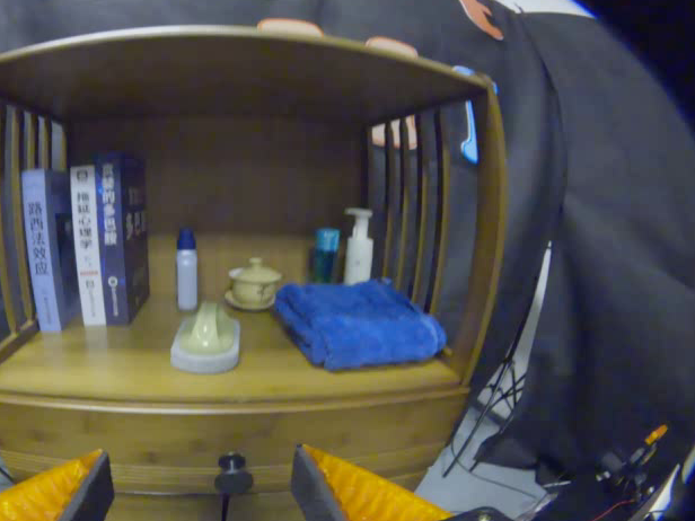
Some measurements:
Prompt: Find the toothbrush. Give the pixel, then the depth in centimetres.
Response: I can't answer that: there isn't a toothbrush in the photo.

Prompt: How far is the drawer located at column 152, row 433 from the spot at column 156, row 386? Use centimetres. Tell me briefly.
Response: About 5.3 cm apart.

